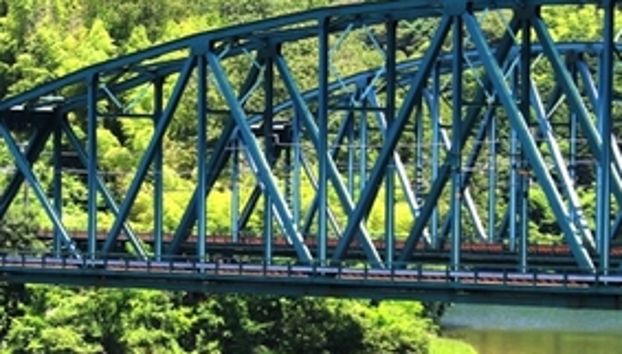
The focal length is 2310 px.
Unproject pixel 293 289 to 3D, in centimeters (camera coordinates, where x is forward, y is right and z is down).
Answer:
(6660, -51, 324)

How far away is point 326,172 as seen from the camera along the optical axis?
70088 millimetres

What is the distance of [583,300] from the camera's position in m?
61.1

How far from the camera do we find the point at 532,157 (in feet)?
207

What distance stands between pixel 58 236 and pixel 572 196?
2043 cm

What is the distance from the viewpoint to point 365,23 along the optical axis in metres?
73.1

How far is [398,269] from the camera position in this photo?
2633 inches

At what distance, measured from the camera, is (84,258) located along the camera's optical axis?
72707 millimetres

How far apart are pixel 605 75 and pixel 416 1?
22.3ft

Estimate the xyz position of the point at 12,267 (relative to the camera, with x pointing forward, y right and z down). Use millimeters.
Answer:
(73108, -9526, 2868)

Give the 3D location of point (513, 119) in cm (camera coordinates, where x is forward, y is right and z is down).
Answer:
(6360, 551, -156)

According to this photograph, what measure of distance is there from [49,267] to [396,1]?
14335 mm

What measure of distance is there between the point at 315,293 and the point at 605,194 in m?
8.72

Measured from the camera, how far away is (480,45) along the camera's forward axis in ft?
215

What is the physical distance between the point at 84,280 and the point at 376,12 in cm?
1236

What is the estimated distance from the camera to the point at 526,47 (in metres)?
67.5

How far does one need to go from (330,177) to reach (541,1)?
923cm

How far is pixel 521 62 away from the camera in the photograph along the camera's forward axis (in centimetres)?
6786
